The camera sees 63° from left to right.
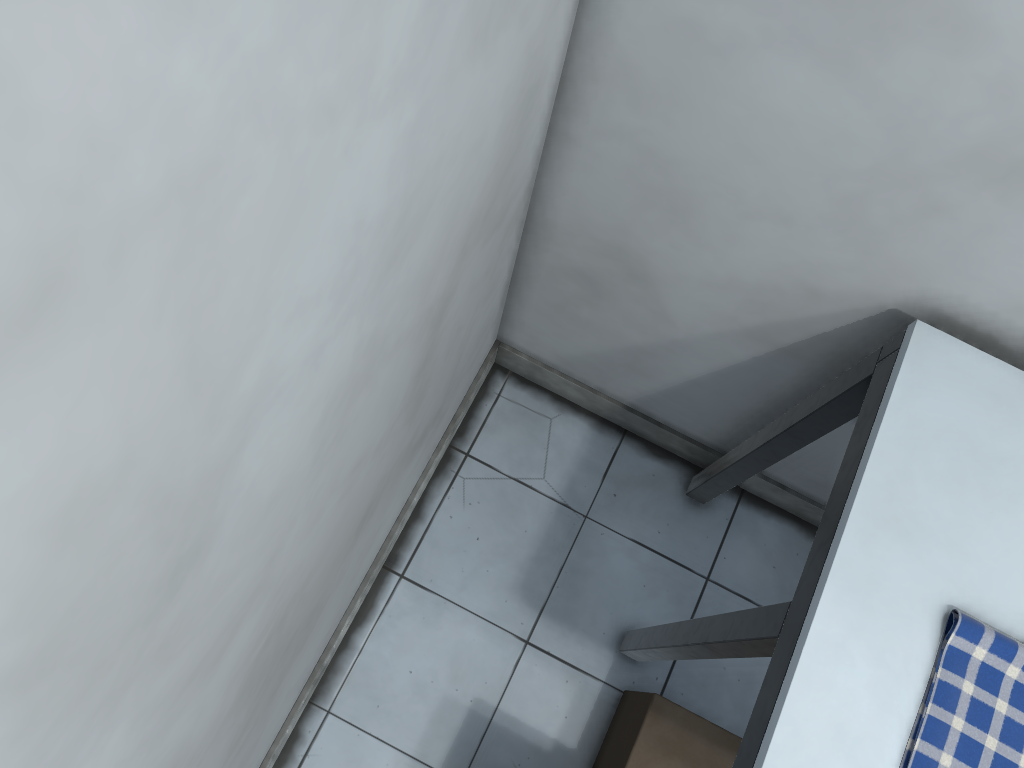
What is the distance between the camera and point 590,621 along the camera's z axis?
1483 millimetres

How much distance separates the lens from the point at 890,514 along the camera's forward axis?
2.652ft

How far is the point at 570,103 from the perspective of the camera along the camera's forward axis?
2.915 ft

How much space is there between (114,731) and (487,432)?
1097 millimetres

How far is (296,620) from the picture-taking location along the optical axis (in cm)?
93.9

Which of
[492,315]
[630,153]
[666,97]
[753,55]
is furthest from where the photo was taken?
[492,315]

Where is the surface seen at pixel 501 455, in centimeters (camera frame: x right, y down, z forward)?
(-2.0, 13.4, 156.4)

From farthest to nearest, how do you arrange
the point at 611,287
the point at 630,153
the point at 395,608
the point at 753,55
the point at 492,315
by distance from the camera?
the point at 395,608 → the point at 492,315 → the point at 611,287 → the point at 630,153 → the point at 753,55

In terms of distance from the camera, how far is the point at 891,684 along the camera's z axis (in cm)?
75.6

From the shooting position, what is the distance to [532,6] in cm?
61.1

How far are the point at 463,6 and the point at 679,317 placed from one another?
76.1 centimetres

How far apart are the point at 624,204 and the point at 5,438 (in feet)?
2.730

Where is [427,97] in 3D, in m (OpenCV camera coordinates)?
(-0.049, -0.166, 0.483)

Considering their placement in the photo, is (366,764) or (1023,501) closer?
(1023,501)

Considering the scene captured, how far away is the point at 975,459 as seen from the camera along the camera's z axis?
2.747 ft

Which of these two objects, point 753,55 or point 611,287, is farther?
point 611,287

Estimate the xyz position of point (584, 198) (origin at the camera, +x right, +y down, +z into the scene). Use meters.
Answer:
(0.090, -0.229, 1.027)

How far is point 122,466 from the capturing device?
0.340 m

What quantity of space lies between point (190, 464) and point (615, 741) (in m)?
1.124

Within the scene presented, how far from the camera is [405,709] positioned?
4.602 feet

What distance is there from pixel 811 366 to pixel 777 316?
0.112 meters

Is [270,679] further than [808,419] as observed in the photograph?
No

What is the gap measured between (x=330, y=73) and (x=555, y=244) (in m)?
0.820
